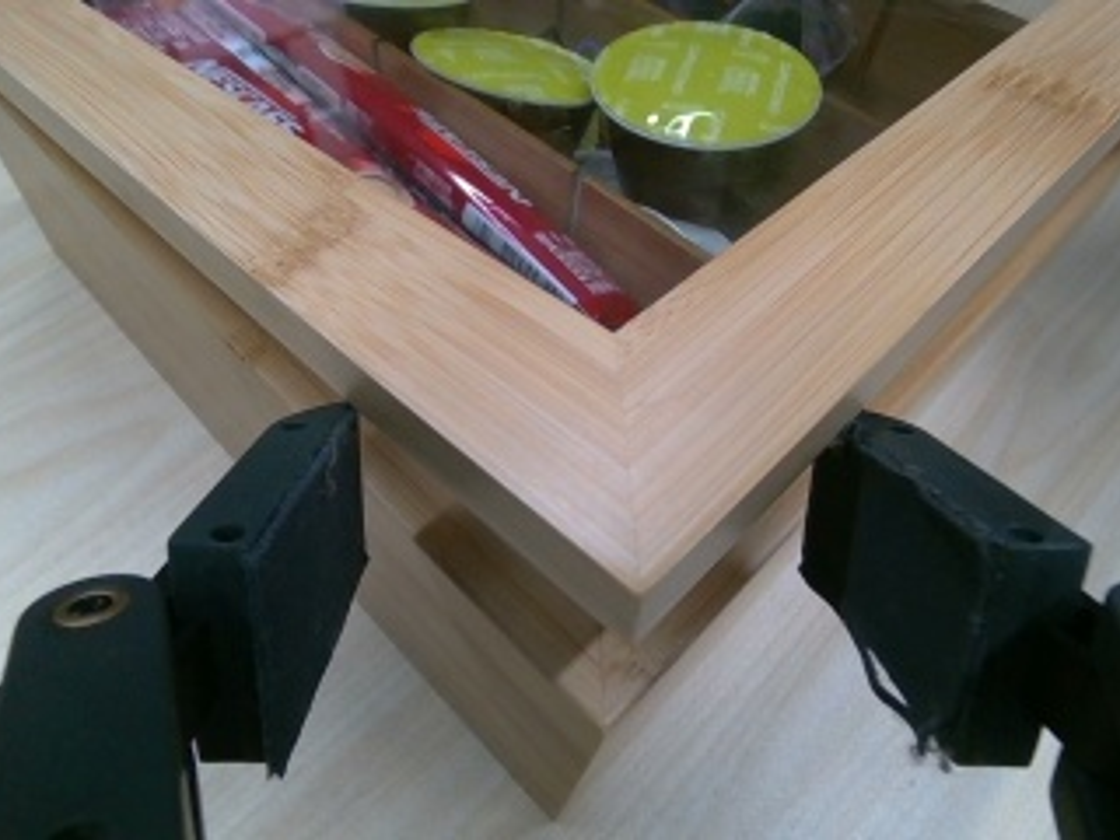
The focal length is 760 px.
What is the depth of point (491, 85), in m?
0.179
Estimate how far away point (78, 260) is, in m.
0.216
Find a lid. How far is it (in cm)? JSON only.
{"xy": [701, 85], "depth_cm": 17.4}
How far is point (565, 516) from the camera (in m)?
0.075
